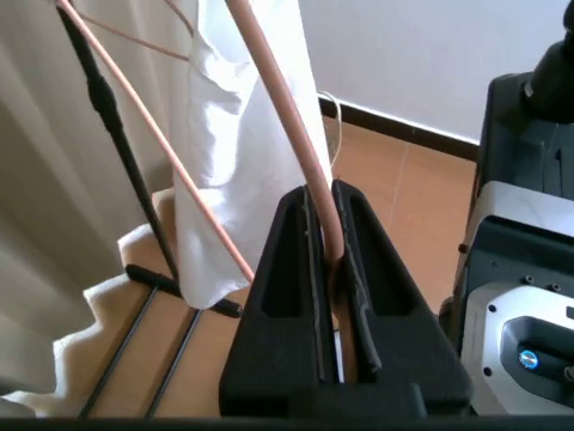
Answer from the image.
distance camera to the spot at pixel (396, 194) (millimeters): 1545
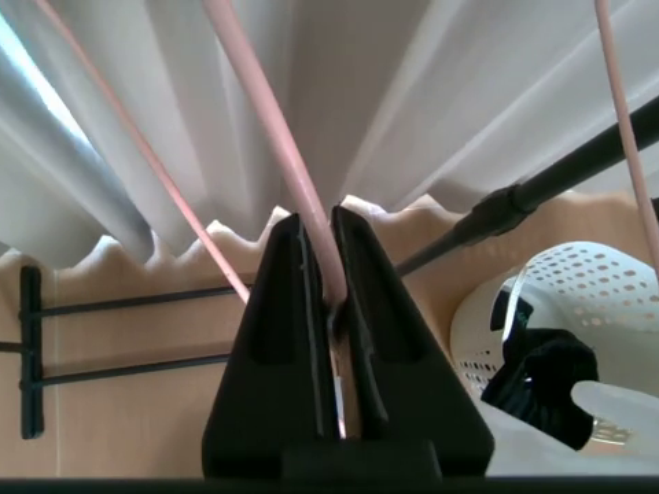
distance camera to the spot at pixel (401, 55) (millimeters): 517
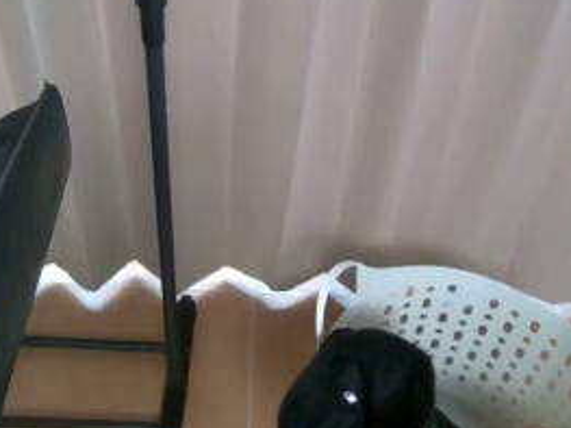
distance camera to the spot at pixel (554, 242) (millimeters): 1389
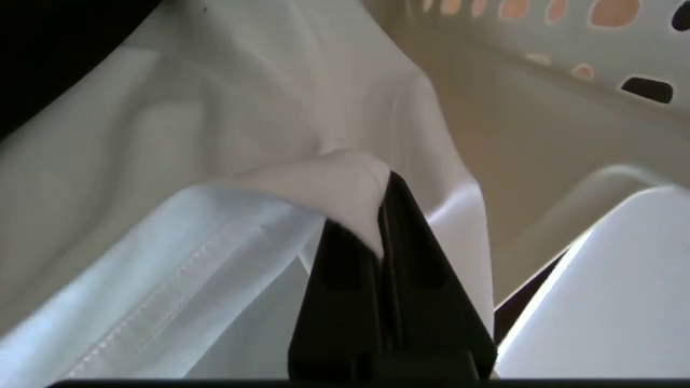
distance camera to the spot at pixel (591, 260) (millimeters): 490
